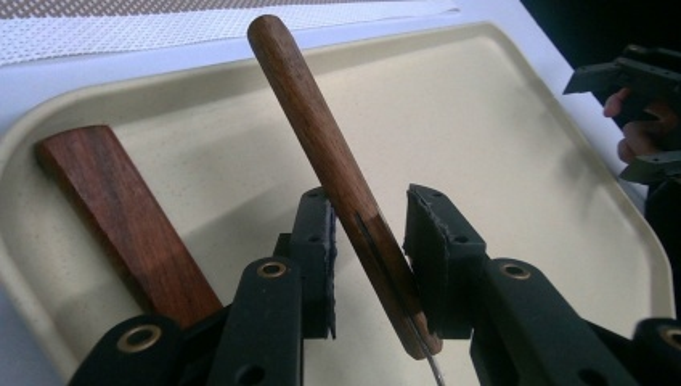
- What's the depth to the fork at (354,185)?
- Roughly 8.5cm from the viewpoint.
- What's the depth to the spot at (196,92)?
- Roughly 11.4cm from the viewpoint.
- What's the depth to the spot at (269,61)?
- Roughly 8.2cm from the viewpoint.
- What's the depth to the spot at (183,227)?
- Roughly 10.0cm from the viewpoint.
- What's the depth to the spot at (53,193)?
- Roughly 8.4cm from the viewpoint.
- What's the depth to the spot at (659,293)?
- Roughly 27.8cm from the viewpoint.
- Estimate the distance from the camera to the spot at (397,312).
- Estimated at 8.7cm.
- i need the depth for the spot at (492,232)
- Estimated at 19.1cm.
